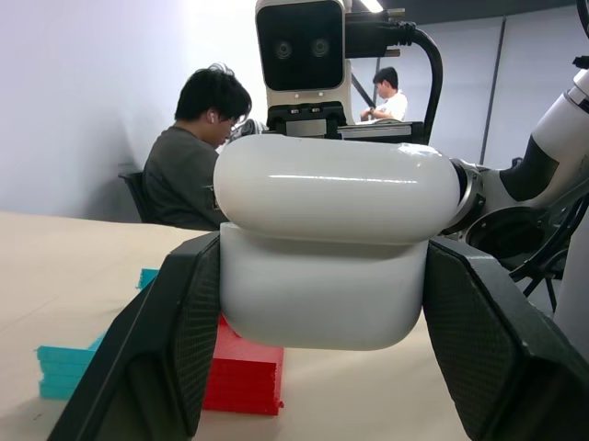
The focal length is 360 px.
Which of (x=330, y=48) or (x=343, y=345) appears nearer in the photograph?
(x=343, y=345)

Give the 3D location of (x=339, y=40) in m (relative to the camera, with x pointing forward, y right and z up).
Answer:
(0.158, 0.020, 0.080)

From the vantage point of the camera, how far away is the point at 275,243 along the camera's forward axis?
8.3 centimetres

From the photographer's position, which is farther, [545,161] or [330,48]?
[545,161]

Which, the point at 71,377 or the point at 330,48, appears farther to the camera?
the point at 71,377

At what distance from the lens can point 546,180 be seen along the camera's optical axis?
28.5cm

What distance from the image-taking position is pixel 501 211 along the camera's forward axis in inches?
11.84

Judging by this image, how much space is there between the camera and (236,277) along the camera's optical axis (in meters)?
0.086

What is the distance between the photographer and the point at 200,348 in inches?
2.91

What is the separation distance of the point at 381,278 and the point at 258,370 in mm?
161

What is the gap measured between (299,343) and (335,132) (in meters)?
0.123

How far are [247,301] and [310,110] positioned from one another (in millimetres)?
123

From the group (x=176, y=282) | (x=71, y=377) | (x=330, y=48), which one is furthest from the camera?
(x=71, y=377)

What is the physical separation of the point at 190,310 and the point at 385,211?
0.043 metres

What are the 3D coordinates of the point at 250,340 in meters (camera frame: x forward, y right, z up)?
(0.089, -0.010, -0.029)

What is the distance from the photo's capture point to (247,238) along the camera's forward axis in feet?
0.277

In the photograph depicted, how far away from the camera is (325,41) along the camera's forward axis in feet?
0.519

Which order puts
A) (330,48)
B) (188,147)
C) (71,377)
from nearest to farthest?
1. (330,48)
2. (71,377)
3. (188,147)

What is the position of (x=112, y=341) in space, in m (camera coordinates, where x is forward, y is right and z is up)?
(0.062, -0.031, -0.020)

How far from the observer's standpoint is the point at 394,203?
74 mm

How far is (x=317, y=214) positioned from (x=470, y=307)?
0.115ft

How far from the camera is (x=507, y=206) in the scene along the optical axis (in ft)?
0.983

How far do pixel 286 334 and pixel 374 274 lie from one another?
25 mm
